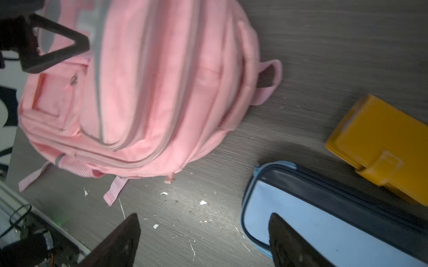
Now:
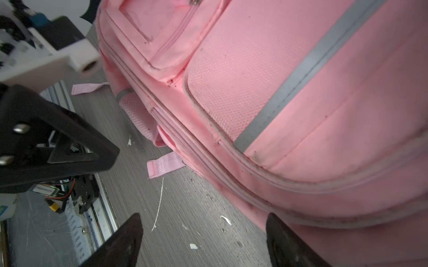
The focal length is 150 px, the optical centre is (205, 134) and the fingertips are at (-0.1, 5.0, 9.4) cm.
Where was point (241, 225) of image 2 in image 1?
[172, 189]
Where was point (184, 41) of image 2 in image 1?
[75, 106]
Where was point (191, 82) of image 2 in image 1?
[84, 126]
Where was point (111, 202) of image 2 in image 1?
[90, 247]
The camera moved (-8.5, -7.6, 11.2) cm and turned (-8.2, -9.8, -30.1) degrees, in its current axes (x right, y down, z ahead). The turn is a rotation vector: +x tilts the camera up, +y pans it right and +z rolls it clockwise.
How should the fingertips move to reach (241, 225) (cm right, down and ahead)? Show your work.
Same point in image 1: (172, 189)
Lens distortion: small
Without the rotation = (172, 189) rotated by (8.2, 9.8, 30.1) degrees = (182, 149)
Parallax in y = 149 - 225 = -76 px
Pixels from centre = 149 - 134 = 15 px
Depth = (focal length * move down - pixels from centre * move ahead) / parallax = (150 * (-7.6) - 15 * 11.2) / (-76) = (-1140 - 168) / (-76) = -1308 / (-76) = 17.2 cm
Right of the camera: about 4.2 cm
Down from the camera: about 9.8 cm
Offset = (right, down, depth) - fingertips = (4.2, 9.8, 17.2) - (-0.1, 5.0, 9.4) = (4.3, 4.8, 7.8) cm
Is that point where the fingertips would close? no
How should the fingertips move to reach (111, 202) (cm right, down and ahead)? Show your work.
Same point in image 1: (90, 247)
Lens distortion: small
Without the rotation = (90, 247) rotated by (8.2, 9.8, 30.1) degrees = (103, 154)
Parallax in y = 154 - 202 = -48 px
Pixels from centre = 154 - 134 = 20 px
Depth = (focal length * move down - pixels from centre * move ahead) / parallax = (150 * (-7.6) - 20 * 11.2) / (-48) = (-1140 - 224) / (-48) = -1364 / (-48) = 28.4 cm
Right of the camera: about -17.7 cm
Down from the camera: about 11.9 cm
Offset = (right, down, depth) - fingertips = (-17.7, 11.9, 28.4) - (-0.1, 5.0, 9.4) = (-17.6, 6.9, 19.0) cm
Is that point where the fingertips would close? no
